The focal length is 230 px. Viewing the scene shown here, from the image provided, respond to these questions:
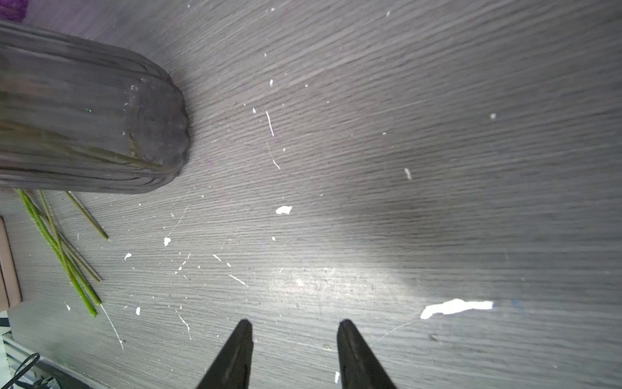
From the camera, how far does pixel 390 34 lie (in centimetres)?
12.4

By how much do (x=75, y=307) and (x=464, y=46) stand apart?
1.789 ft

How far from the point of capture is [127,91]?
151 millimetres

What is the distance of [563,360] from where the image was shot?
0.109 metres

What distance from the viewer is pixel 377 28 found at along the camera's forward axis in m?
0.126

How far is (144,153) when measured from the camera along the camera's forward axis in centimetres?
16.3

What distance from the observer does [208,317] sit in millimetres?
210

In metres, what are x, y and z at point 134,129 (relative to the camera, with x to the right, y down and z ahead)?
(-0.123, -0.042, 0.156)

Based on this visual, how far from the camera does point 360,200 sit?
0.459 ft

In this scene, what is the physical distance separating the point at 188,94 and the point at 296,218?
135mm

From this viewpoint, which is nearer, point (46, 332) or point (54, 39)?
point (54, 39)

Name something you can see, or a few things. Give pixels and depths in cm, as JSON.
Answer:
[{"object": "table", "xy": [444, 134], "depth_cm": 11.9}]

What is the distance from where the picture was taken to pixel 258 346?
188mm

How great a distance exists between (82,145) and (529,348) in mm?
266

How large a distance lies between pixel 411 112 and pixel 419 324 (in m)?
0.111

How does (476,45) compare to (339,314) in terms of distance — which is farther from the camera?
(339,314)

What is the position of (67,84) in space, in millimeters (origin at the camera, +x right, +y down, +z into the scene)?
(-140, -59, 128)

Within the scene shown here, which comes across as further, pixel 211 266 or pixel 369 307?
pixel 211 266
